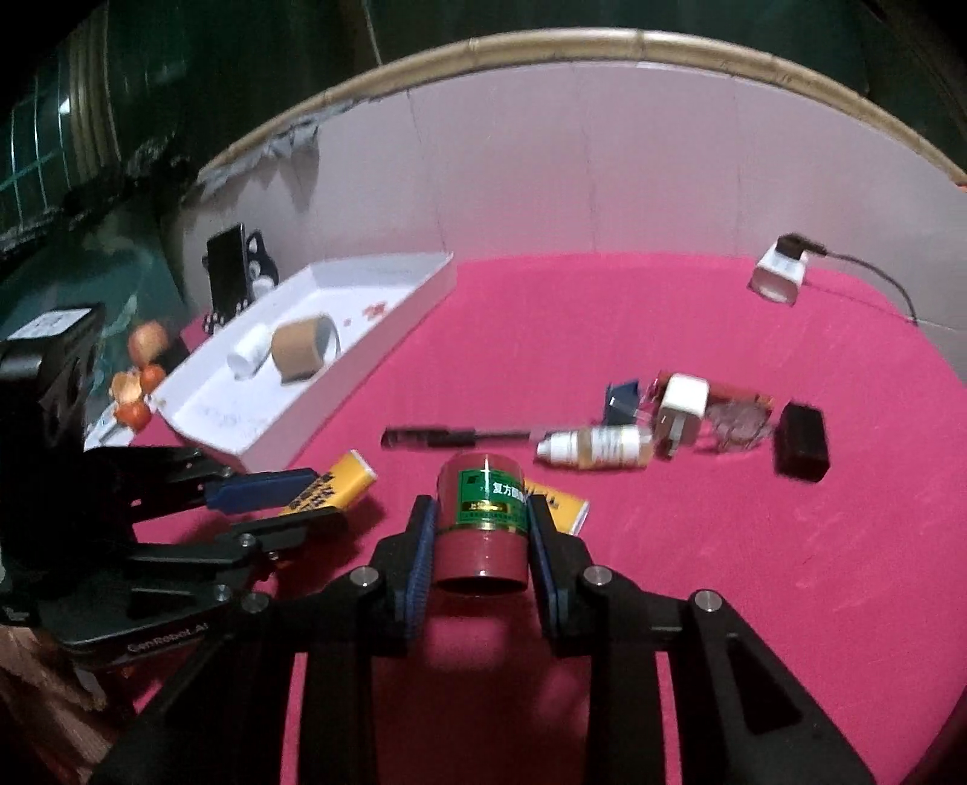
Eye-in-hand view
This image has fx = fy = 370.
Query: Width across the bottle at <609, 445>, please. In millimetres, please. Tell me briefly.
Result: I'd estimate 21 mm.
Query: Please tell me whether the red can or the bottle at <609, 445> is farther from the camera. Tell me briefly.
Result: It's the bottle.
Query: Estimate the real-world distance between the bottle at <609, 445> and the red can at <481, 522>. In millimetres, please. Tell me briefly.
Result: My estimate is 106 mm.
